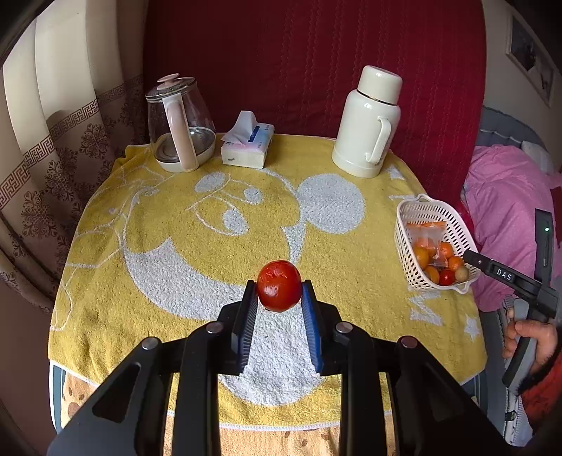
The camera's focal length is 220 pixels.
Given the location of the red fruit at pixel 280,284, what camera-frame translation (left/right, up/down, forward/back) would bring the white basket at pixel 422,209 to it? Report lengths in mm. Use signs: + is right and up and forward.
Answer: [-260, -66, -217]
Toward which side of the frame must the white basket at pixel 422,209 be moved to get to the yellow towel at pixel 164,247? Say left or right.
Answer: left
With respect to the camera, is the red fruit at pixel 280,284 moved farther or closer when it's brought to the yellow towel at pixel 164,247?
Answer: farther
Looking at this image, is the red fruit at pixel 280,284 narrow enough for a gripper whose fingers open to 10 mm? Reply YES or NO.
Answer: NO
